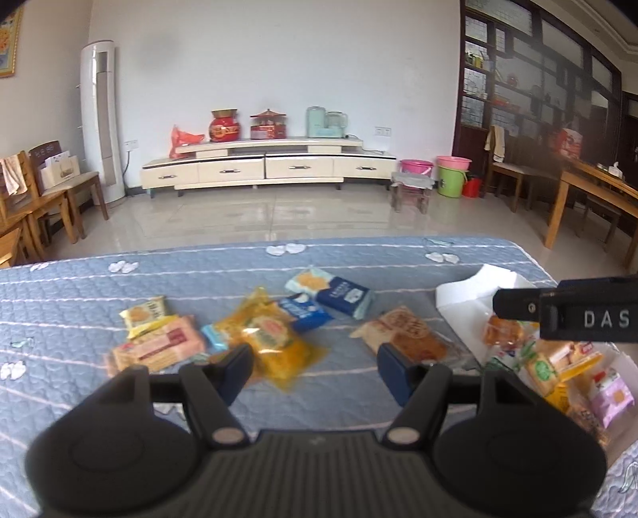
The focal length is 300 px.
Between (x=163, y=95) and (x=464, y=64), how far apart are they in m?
2.965

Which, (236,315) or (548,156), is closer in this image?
(236,315)

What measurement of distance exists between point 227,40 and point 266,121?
0.933 meters

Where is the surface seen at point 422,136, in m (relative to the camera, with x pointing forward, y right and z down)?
(2.572, 1.018, -1.400)

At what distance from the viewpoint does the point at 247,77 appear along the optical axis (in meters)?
2.143

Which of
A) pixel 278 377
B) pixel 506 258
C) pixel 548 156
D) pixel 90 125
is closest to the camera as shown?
pixel 278 377

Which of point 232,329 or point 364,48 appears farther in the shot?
point 364,48

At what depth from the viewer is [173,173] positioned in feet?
7.428

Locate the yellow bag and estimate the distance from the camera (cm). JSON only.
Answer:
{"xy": [271, 339], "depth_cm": 27.9}

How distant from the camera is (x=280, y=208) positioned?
2.123m

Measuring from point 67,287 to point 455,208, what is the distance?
259.0cm

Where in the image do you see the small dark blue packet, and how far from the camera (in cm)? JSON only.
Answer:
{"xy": [305, 315], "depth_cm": 32.9}

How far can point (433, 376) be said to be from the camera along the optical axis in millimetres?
85

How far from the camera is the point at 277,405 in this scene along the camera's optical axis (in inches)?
10.23

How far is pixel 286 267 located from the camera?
465mm

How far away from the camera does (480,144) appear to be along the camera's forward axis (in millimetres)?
2581

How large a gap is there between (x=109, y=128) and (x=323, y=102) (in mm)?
2017

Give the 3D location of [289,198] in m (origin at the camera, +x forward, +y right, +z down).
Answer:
(2.353, -0.240, -0.654)

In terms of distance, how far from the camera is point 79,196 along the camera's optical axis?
207.5 cm
